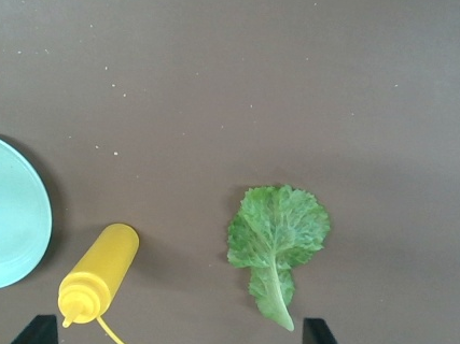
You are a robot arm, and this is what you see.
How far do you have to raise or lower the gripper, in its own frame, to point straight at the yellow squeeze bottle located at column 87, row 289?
5.7 centimetres down.
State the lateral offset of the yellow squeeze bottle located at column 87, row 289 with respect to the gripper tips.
9.1 centimetres to the left.
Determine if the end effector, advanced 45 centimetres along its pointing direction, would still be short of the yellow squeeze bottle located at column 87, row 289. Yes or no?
No.
